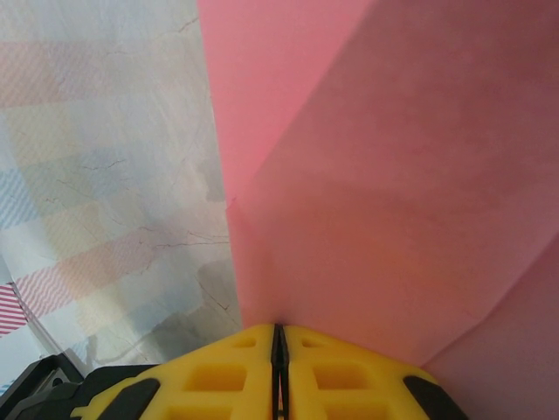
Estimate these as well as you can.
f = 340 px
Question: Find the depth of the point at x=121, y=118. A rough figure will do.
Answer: About 11 cm from the camera.

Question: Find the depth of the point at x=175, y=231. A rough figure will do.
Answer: About 11 cm from the camera.

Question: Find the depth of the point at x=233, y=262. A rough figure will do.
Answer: About 10 cm from the camera.

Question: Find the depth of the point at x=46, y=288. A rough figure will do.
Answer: About 33 cm from the camera.

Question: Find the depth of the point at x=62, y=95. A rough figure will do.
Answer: About 14 cm from the camera.

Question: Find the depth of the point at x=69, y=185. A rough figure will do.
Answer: About 17 cm from the camera.

